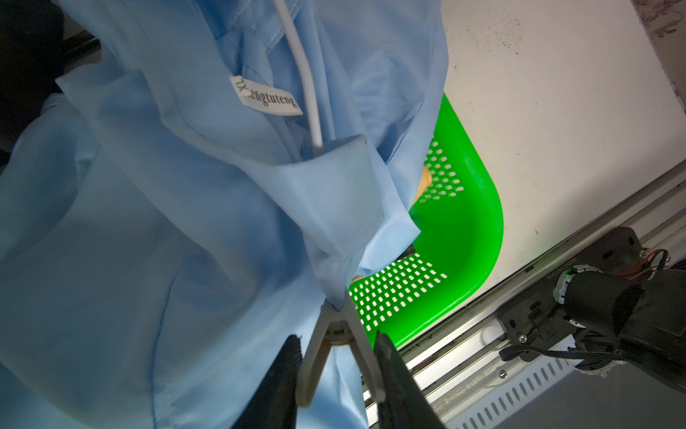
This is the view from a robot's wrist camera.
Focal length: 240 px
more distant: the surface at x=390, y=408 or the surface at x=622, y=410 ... The surface at x=622, y=410.
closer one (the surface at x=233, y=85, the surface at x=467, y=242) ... The surface at x=233, y=85.
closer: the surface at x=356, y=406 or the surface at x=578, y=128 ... The surface at x=356, y=406.
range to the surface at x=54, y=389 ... 101 millimetres.
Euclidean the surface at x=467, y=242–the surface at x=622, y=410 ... 354 millimetres.
